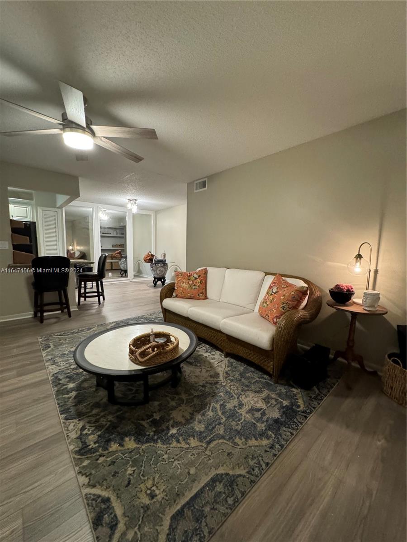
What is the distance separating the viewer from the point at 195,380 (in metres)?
1.94

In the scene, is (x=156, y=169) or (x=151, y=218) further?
(x=151, y=218)

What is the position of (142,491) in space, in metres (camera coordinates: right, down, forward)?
(-0.31, 1.10, 1.06)

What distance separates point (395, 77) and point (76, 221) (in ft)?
25.9

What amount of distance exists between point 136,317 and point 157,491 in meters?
2.76

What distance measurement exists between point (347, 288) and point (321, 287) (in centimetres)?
49

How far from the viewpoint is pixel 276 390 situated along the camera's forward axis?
1844 mm

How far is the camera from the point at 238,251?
337 cm

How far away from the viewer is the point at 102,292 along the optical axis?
4598 mm

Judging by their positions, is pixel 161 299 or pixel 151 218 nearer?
pixel 161 299

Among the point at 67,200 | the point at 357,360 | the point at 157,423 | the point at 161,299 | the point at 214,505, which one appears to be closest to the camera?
the point at 214,505

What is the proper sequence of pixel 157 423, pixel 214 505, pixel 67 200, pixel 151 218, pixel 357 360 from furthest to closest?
pixel 151 218 > pixel 67 200 > pixel 357 360 > pixel 157 423 > pixel 214 505

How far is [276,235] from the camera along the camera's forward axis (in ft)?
9.40

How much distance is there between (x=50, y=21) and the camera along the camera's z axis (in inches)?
46.2

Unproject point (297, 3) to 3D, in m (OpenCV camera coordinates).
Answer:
(0.48, -1.36, 1.08)

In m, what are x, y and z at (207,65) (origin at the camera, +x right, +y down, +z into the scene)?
(0.03, -1.42, 1.46)

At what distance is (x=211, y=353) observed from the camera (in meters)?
2.47

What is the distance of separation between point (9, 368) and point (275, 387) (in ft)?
8.42

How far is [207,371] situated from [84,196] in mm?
5596

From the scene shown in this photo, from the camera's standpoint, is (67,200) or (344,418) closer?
(344,418)

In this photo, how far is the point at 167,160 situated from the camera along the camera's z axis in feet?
10.3

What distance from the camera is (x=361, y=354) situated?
221cm

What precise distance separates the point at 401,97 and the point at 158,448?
125 inches
